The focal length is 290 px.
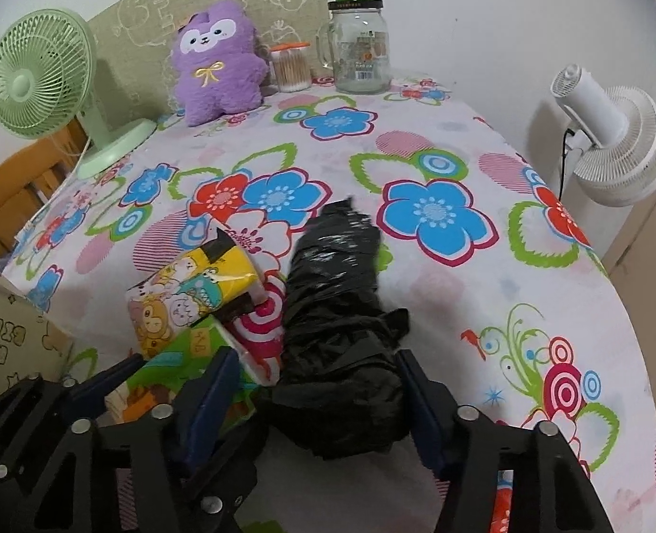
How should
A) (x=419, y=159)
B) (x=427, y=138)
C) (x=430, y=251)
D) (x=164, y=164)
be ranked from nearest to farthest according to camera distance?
(x=430, y=251), (x=419, y=159), (x=427, y=138), (x=164, y=164)

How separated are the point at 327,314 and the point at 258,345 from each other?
0.048 meters

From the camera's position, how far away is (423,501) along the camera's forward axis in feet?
0.274

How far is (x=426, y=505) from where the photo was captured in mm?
82

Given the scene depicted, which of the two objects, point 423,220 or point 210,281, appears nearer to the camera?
point 210,281

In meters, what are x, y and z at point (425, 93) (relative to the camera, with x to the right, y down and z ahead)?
(0.138, -0.242, 0.343)

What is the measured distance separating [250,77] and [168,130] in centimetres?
16.1

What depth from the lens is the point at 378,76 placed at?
0.328m

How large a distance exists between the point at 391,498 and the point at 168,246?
208 mm

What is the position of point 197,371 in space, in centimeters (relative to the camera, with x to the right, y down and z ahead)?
(-5.5, 4.4, 10.9)

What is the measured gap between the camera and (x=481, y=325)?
13.0cm

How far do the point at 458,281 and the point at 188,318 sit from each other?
0.453ft

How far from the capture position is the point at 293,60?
0.352 metres

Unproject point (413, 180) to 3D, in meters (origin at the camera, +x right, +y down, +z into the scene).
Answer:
(0.064, -0.064, 0.208)

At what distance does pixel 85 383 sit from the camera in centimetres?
9.3

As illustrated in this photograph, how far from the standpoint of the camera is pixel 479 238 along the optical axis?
16.6 cm

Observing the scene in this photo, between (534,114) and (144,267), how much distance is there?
750mm

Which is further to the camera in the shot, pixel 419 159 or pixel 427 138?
pixel 427 138

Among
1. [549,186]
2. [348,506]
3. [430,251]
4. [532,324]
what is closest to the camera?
[348,506]

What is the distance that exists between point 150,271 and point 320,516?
183mm

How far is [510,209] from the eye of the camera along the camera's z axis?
0.180 meters

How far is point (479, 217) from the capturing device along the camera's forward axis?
0.581ft

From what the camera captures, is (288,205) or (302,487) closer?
(302,487)
